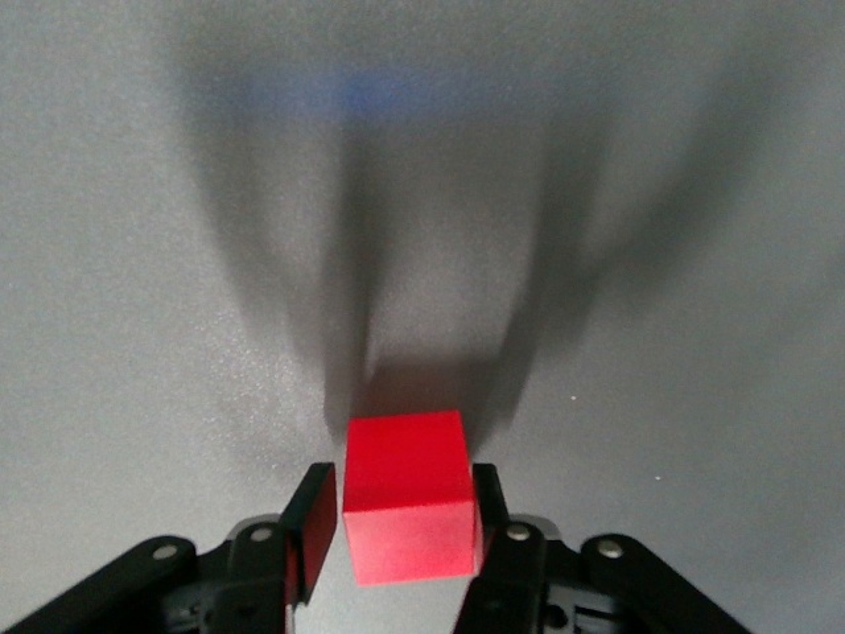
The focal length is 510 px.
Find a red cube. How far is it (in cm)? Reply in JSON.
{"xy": [409, 494], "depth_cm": 13.4}
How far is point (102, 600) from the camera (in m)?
0.093
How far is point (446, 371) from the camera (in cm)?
15.4
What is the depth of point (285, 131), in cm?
11.4
